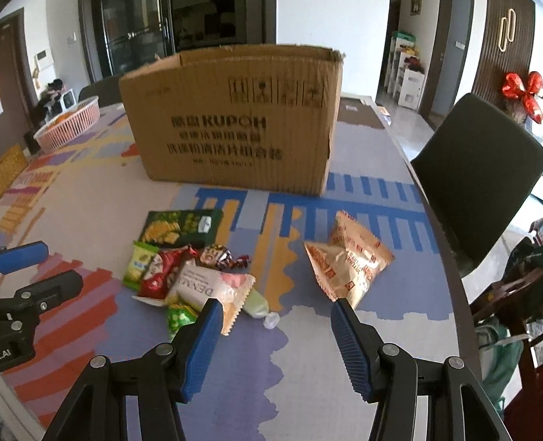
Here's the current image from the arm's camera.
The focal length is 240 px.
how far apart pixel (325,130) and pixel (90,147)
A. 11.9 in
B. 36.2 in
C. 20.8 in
C
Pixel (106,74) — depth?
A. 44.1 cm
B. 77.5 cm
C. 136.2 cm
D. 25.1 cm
C
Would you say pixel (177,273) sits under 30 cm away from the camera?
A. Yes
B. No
A
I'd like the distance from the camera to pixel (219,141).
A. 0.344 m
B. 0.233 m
B
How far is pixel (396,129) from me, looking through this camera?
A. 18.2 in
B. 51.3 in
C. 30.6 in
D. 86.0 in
D
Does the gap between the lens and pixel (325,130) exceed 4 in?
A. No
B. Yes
B
